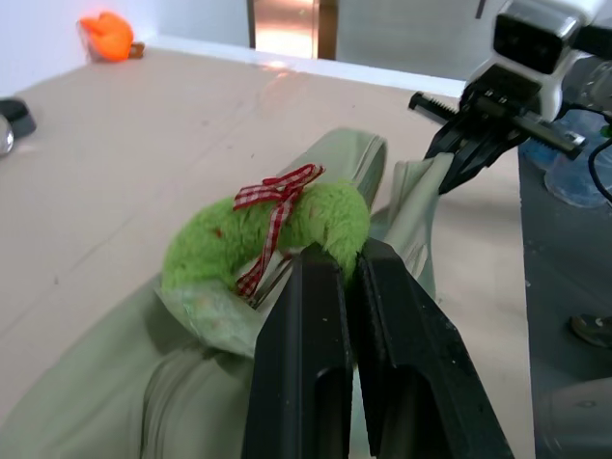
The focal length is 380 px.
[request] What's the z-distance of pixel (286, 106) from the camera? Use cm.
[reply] 59.5 centimeters
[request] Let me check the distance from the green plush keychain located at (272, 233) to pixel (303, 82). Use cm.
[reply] 62.6 centimeters
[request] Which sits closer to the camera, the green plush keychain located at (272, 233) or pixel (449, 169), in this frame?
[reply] The green plush keychain located at (272, 233)
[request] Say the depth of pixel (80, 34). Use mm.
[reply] 690 millimeters
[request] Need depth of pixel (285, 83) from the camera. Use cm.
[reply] 66.7 centimeters
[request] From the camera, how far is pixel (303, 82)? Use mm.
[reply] 674 millimeters
